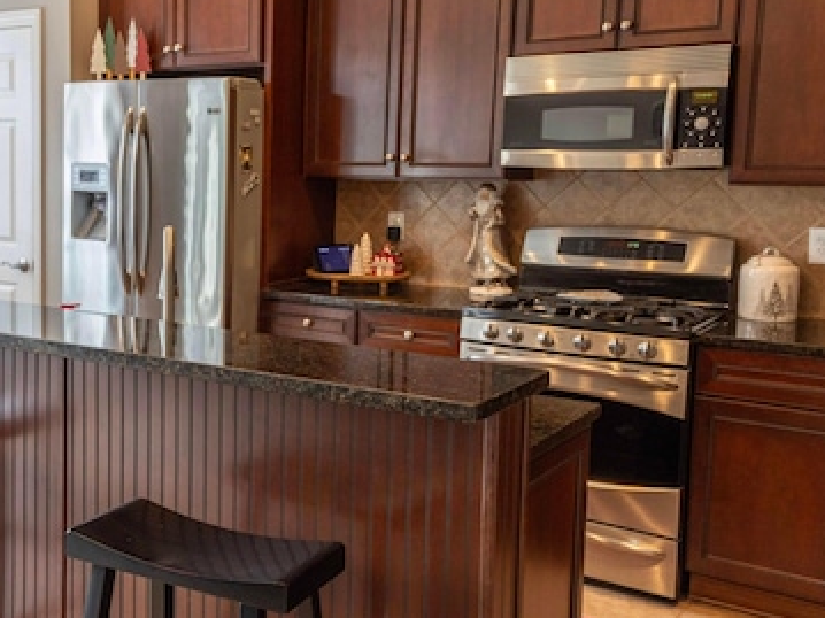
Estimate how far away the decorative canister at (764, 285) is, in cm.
358.6
